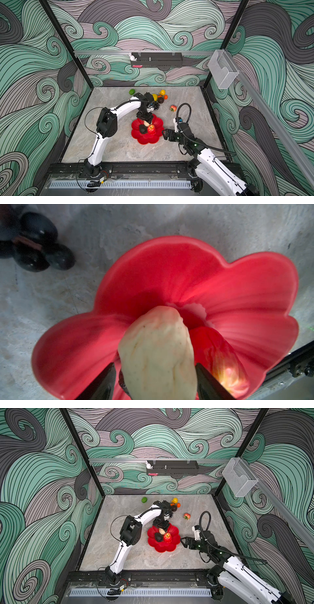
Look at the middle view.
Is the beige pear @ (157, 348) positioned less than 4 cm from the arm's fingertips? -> yes
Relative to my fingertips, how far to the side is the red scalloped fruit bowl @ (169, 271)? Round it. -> 1 cm right
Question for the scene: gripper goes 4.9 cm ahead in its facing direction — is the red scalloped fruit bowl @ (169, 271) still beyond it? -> no
